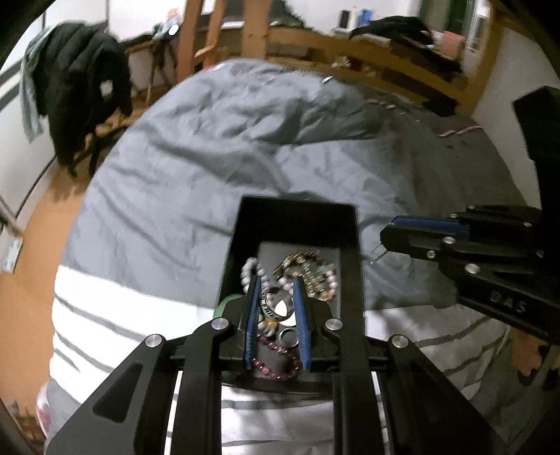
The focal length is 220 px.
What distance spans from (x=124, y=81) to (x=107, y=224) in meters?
1.147

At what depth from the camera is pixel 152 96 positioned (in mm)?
1489

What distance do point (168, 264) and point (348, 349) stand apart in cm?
21.2

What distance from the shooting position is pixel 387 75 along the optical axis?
711 mm

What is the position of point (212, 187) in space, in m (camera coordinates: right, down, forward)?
(-0.090, -0.063, 0.283)

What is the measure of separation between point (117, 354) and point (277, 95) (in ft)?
1.374

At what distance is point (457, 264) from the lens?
0.249 ft

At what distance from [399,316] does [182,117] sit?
0.433 m

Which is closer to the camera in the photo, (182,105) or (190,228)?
(190,228)

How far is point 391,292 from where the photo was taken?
0.222m

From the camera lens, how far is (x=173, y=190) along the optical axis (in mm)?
265

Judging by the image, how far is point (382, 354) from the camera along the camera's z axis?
0.063m

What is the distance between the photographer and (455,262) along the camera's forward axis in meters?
0.078

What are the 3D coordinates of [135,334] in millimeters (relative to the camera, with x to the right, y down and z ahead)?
(-143, 101, 165)

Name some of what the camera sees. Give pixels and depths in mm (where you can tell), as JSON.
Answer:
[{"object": "small ring", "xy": [289, 338]}, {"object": "white striped sheet", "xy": [116, 308], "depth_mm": 173}, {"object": "gold chain bracelet", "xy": [312, 270]}, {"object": "pink bead bracelet", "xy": [280, 368]}, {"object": "silver lettered ring", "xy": [277, 305]}, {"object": "white bead bracelet", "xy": [250, 270]}]

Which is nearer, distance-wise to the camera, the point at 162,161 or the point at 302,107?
the point at 162,161

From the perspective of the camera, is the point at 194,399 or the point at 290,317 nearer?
the point at 194,399

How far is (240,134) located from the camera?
1.066 ft
